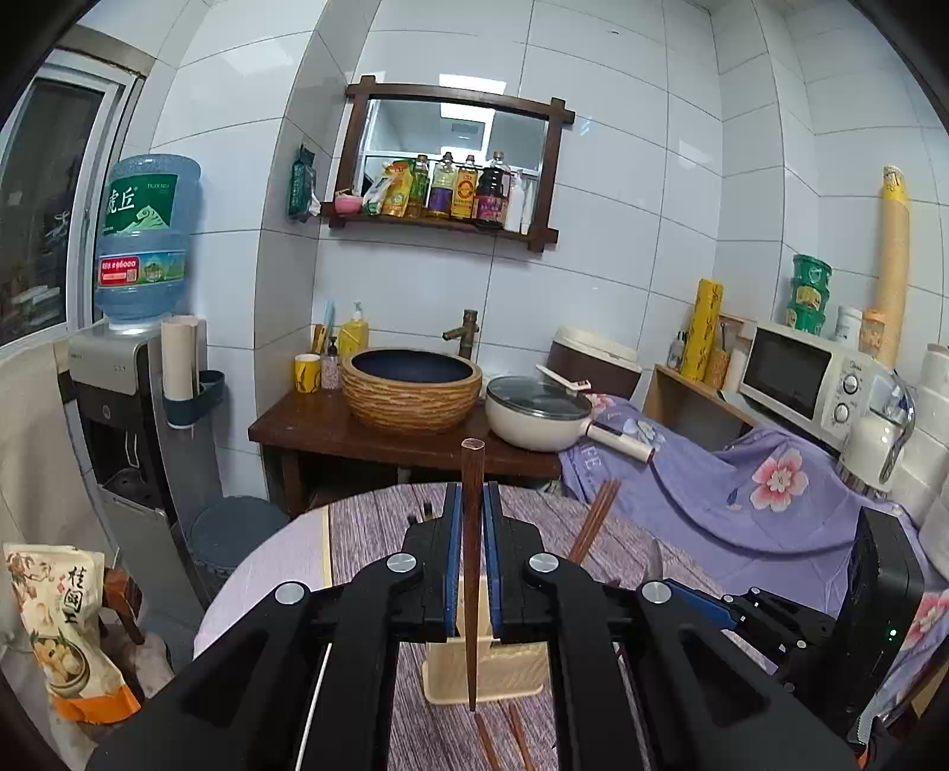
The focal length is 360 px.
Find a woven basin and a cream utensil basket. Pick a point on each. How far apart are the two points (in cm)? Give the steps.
Woven basin: pixel (413, 386), depth ≈ 81.6 cm
Cream utensil basket: pixel (487, 676), depth ≈ 27.2 cm
Difference across the image ≈ 32.9 cm
Depth difference = 81.6 - 27.2 = 54.4 cm
Total distance = √(difference across the image² + depth difference²) = √(32.9² + 54.4²) = 63.6 cm
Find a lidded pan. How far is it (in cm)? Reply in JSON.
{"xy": [537, 413], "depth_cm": 83.9}
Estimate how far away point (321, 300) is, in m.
1.135
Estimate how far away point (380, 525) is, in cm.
55.3
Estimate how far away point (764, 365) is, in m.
0.828
